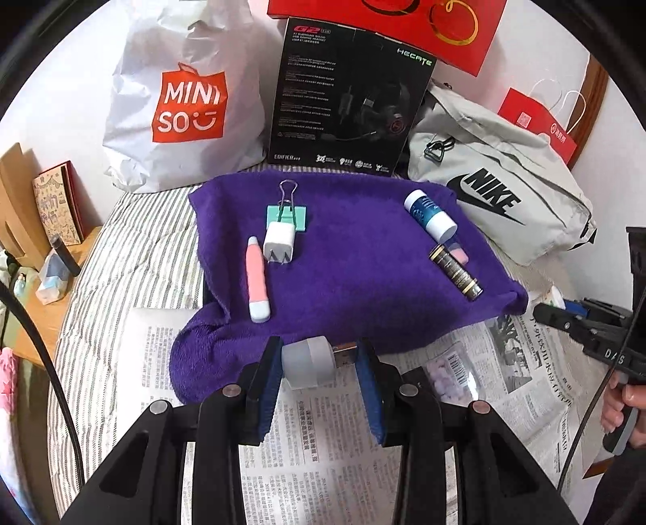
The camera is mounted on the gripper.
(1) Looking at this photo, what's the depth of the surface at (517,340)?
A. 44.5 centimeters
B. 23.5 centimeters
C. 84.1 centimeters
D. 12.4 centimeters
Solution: B.
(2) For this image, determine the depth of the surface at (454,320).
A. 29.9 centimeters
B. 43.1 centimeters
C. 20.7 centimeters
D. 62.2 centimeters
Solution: C.
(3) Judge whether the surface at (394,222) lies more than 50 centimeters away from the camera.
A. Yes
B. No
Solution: B.
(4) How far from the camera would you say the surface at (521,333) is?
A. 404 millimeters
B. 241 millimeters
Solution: B.
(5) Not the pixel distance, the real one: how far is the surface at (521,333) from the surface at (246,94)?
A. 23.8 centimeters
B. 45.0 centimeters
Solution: B.
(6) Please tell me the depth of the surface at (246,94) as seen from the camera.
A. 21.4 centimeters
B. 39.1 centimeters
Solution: A.
